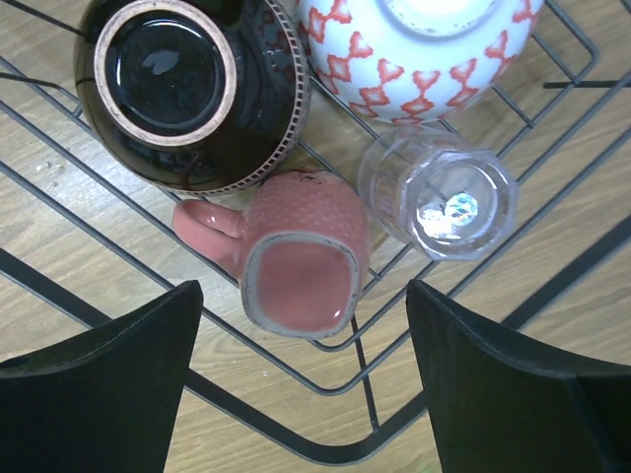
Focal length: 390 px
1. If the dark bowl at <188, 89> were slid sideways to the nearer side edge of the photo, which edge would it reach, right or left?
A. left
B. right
A.
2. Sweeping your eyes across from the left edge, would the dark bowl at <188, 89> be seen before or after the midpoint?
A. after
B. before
B.
